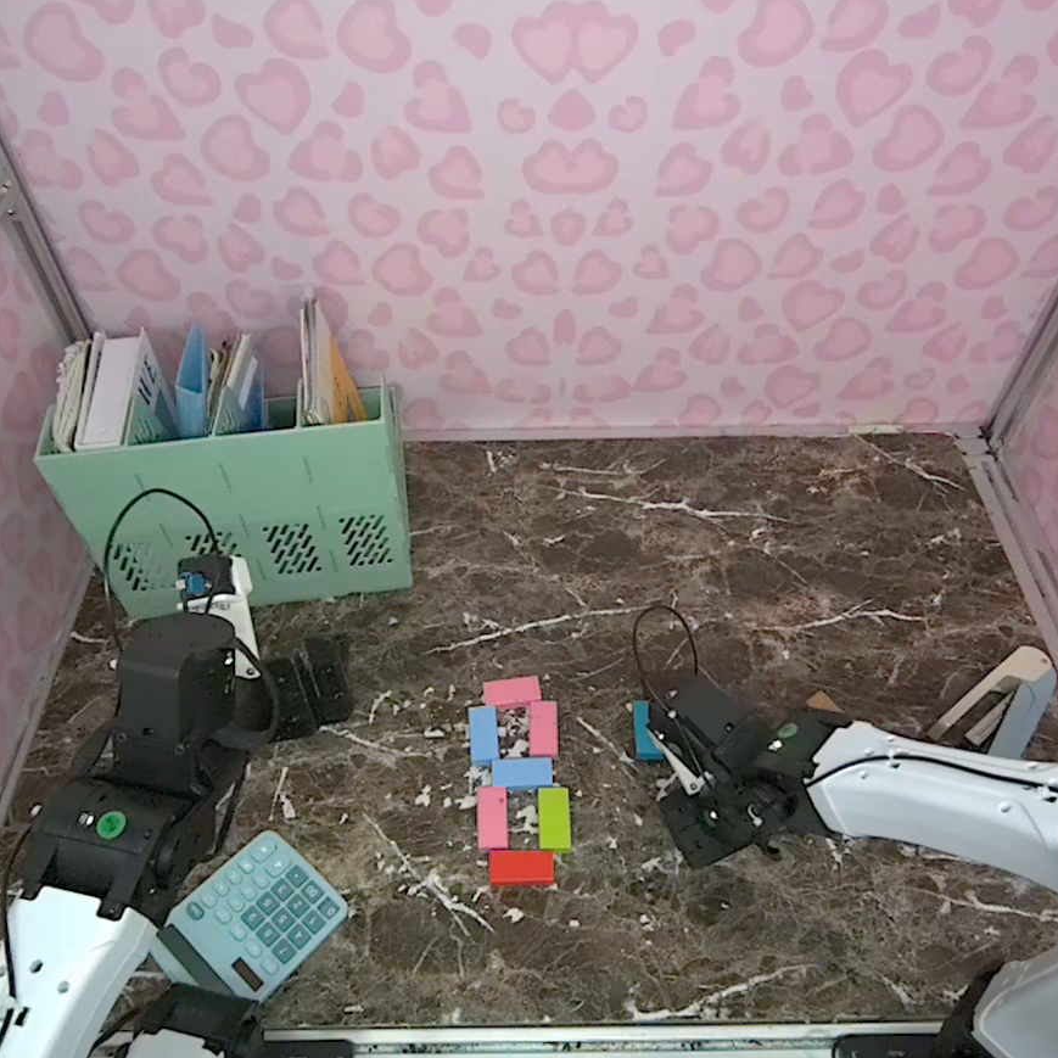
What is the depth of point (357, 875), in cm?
86.8
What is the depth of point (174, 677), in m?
0.521
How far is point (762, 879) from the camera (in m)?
0.862
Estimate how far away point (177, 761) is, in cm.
53.8
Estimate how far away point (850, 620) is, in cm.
105.0
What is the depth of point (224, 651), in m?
0.554
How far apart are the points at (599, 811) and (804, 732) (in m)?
0.314
